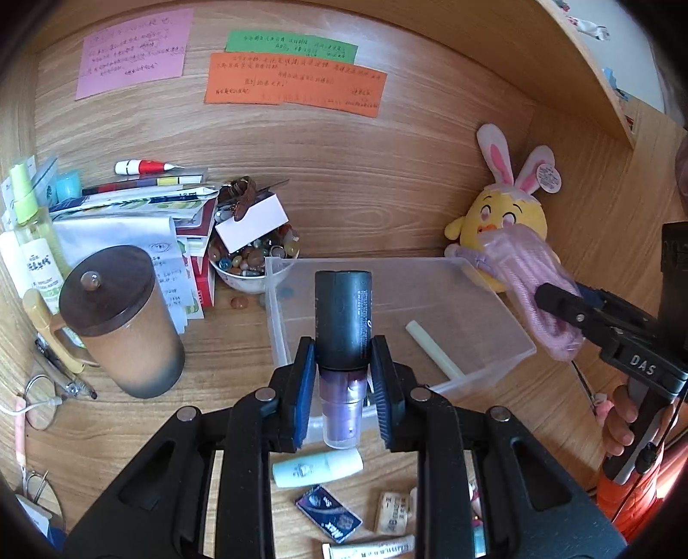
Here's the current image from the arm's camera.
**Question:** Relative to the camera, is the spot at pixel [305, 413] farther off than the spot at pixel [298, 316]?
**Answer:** no

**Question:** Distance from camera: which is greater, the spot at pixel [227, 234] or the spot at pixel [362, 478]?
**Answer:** the spot at pixel [227, 234]

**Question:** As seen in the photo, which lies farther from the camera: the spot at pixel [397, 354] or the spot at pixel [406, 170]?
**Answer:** the spot at pixel [406, 170]

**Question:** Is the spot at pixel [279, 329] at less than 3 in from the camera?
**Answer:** no

